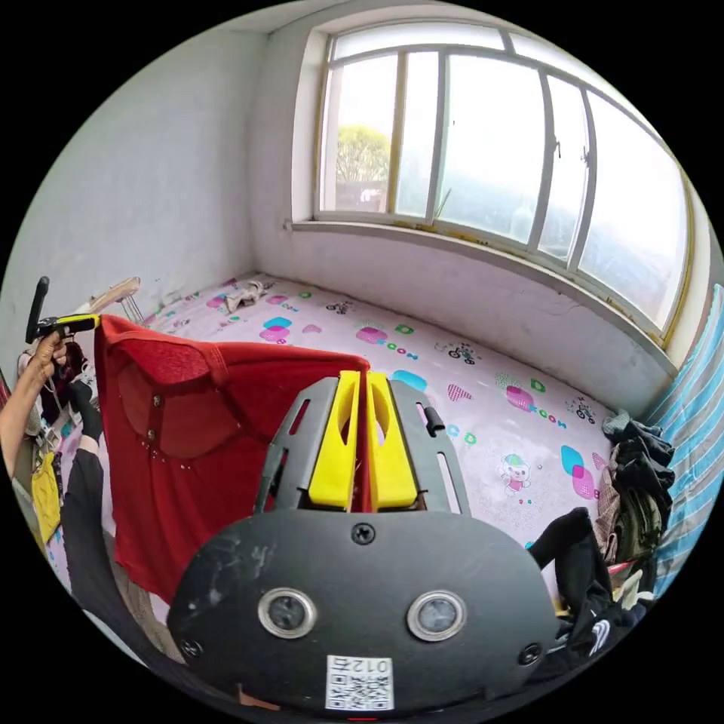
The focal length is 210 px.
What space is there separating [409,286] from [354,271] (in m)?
0.455

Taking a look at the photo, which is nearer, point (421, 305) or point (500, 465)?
point (500, 465)

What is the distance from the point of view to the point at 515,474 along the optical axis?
0.668 m

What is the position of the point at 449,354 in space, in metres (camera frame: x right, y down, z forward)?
(0.541, -0.088, 1.236)

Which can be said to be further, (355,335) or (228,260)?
(228,260)

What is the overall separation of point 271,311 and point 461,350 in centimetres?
138.2

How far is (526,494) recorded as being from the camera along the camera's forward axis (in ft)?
1.961

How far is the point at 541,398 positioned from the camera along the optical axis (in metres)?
1.005

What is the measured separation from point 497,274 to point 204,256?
8.362 feet

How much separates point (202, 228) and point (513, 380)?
9.476ft

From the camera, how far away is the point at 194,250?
1.486 meters

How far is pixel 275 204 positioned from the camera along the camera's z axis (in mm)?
1548

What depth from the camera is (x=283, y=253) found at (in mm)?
1838

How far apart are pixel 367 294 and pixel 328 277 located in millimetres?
402

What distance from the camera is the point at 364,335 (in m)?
1.309

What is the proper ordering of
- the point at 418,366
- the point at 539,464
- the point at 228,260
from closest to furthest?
the point at 539,464
the point at 418,366
the point at 228,260

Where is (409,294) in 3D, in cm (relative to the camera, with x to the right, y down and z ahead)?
(34.5, -53.0, 144.5)

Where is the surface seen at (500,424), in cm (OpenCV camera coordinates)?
(65.5, 26.6, 85.6)

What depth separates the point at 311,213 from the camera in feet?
5.469

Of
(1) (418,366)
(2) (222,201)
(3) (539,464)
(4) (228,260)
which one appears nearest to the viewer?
(3) (539,464)

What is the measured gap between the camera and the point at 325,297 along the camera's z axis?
169.9cm

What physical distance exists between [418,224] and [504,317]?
898 millimetres

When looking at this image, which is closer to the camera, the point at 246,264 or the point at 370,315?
the point at 370,315
